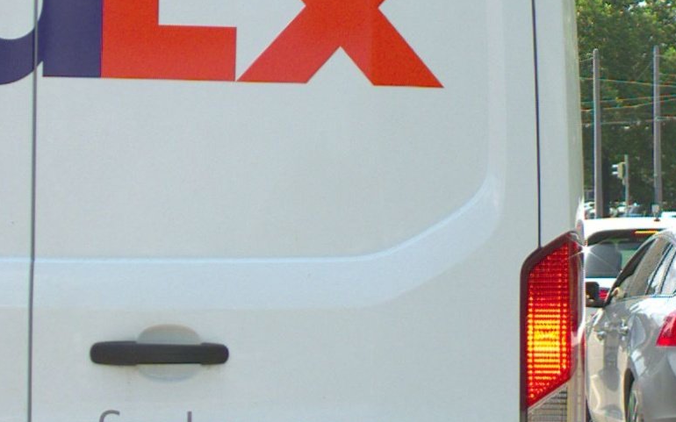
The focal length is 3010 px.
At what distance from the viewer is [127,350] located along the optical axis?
5128 millimetres

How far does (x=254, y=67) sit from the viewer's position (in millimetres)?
5214

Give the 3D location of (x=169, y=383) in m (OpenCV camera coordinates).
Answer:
(-0.29, 0.29, 5.10)

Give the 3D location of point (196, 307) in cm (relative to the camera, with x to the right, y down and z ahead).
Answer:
(-24, 16, 515)

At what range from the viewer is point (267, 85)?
5.18 meters

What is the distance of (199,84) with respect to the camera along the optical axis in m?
5.17

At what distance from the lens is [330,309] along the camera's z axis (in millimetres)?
5154

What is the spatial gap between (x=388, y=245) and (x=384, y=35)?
0.37m

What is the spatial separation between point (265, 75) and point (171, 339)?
48 cm

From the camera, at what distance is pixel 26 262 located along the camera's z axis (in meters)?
5.28

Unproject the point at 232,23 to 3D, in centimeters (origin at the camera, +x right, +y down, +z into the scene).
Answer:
(-18, -32, 522)

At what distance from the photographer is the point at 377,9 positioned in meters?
5.23

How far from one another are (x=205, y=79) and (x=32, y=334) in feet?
1.75

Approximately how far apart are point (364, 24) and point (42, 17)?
561 mm

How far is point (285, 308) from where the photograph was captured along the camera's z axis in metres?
5.17

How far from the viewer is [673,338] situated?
604 inches
